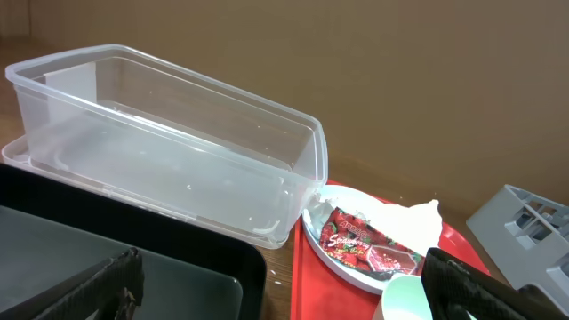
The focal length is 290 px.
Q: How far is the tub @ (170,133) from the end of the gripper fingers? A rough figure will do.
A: 20cm
